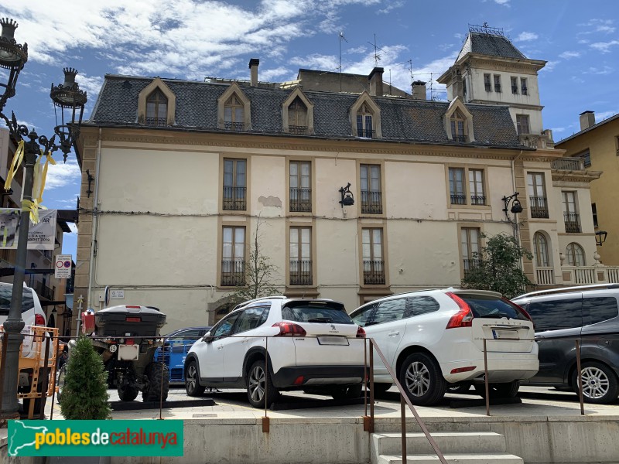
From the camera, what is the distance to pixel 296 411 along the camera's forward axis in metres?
8.38

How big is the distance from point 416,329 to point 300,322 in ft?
6.52

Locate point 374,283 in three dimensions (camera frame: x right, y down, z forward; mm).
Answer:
(2875, 2289, 24922)

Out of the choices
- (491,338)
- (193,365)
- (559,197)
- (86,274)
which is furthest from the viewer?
(559,197)

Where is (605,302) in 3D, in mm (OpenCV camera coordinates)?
(5408, 1294, 10234)

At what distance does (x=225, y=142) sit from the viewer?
24.7 meters

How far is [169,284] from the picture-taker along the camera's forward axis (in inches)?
907

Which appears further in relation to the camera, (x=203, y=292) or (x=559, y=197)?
(x=559, y=197)

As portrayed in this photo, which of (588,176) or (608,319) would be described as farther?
(588,176)

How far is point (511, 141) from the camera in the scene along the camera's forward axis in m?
28.4

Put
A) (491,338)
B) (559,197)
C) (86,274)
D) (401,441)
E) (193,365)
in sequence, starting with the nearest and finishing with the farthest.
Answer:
(401,441)
(491,338)
(193,365)
(86,274)
(559,197)

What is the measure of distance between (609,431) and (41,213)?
1172 cm

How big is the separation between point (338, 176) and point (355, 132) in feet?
7.87

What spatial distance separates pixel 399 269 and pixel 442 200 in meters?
4.00

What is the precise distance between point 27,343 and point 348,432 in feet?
16.1

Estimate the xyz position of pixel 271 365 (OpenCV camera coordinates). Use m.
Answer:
(-0.57, 1.98, 8.30)

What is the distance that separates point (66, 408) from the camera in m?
6.62

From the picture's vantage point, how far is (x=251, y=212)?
2441 cm

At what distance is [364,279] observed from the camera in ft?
81.6

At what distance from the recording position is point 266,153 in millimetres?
25000

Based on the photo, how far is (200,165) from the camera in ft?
79.7

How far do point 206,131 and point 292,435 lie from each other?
1881 cm

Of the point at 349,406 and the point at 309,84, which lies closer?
the point at 349,406
